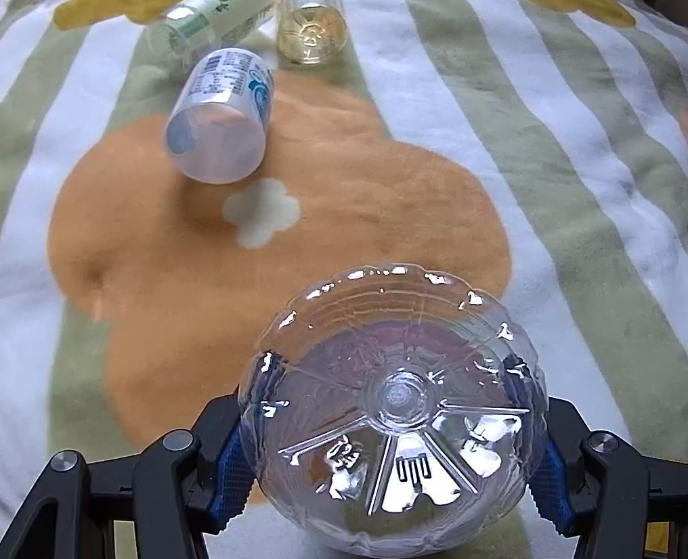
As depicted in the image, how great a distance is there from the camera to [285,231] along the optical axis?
228mm

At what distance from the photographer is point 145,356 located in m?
0.186

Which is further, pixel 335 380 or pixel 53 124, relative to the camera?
pixel 53 124

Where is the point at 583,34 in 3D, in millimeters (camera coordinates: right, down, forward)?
(276, -290, 369)

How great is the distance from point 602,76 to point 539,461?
443mm

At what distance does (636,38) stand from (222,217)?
536mm

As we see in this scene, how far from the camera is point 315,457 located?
0.081 meters

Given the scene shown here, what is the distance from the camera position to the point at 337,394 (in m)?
0.084

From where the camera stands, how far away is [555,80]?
0.340 m

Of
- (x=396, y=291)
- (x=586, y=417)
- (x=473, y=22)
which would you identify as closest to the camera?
(x=396, y=291)

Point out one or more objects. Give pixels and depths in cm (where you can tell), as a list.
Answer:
- soft striped blanket (562, 125): 30.6 cm
- clear plastic cup (399, 416)

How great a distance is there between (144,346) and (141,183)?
0.108 metres

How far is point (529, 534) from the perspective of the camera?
0.497 ft

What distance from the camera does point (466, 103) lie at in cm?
30.5

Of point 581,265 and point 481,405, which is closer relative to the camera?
point 481,405

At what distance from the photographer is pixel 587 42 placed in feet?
1.192

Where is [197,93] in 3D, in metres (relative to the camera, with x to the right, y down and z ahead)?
(-0.084, -0.101, 0.204)

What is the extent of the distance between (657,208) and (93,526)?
38.4 centimetres
